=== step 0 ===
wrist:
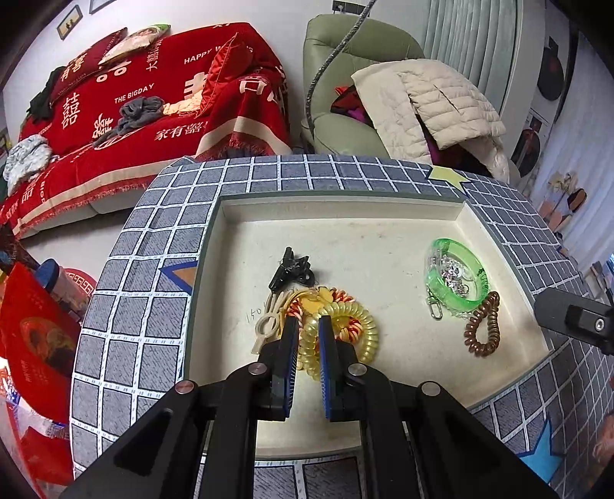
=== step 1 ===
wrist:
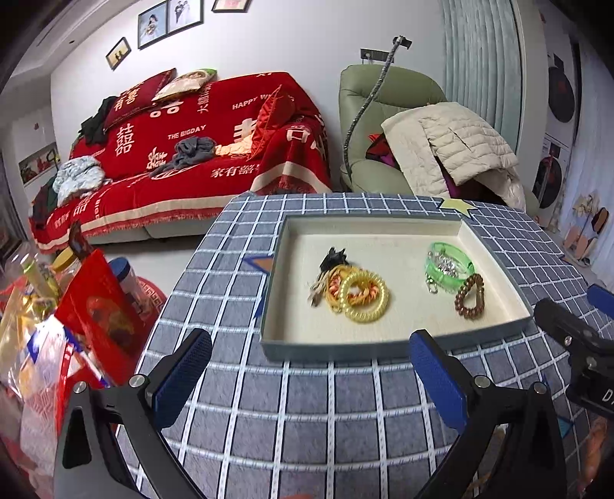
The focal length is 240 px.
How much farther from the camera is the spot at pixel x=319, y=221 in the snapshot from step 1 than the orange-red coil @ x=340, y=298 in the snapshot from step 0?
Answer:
17.3 cm.
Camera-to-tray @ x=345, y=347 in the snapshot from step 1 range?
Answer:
17.9 cm.
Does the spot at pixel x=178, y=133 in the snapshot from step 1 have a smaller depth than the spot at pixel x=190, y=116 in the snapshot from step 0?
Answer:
Nope.
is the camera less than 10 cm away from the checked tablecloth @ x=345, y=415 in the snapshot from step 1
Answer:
Nope.
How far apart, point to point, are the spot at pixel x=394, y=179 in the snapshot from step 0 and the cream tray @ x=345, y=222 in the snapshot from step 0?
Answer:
14.5 cm.
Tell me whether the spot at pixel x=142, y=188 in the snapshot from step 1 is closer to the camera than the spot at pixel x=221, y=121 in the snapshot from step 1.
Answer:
Yep.
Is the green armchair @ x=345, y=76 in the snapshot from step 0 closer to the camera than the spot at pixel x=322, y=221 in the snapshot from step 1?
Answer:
Nope.
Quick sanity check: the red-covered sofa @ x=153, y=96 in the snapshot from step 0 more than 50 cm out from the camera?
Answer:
Yep.
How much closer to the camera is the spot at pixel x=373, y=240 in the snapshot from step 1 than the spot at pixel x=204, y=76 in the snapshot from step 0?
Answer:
56.8 cm.
